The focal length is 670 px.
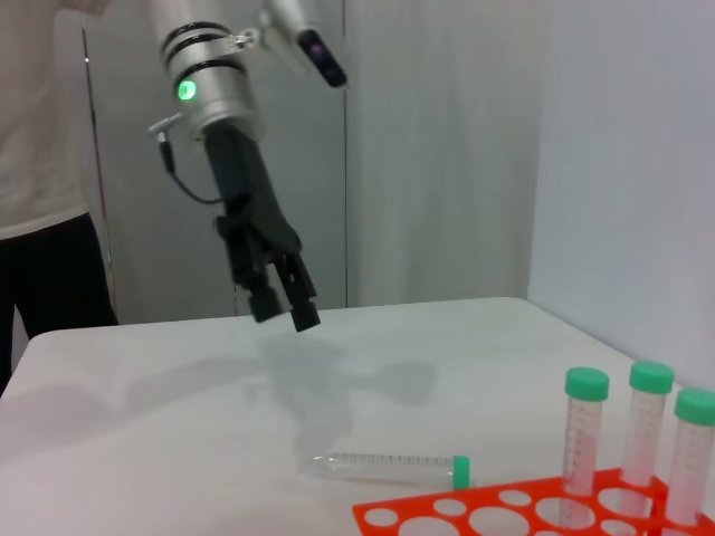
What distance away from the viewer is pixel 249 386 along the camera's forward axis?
619mm

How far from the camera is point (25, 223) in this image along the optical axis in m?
1.039

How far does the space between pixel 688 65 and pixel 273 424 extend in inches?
19.09

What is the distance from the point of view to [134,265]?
199.1 cm

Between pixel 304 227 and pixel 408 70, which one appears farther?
pixel 304 227

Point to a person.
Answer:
(46, 168)

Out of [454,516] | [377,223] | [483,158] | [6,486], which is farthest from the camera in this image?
[377,223]

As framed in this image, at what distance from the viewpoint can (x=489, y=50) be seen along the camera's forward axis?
110.4 cm

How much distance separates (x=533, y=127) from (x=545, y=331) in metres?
0.357

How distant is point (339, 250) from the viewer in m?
2.134

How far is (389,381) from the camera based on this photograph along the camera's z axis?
642mm

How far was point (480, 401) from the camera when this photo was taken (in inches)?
23.89

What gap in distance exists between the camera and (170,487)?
461 millimetres

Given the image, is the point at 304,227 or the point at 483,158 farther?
the point at 304,227

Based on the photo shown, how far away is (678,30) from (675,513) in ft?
1.522

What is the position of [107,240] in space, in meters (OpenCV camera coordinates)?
(-0.735, -0.083, 1.946)

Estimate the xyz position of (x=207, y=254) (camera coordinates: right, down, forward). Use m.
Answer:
(-0.480, -0.048, 2.061)

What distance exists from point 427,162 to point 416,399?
869 millimetres
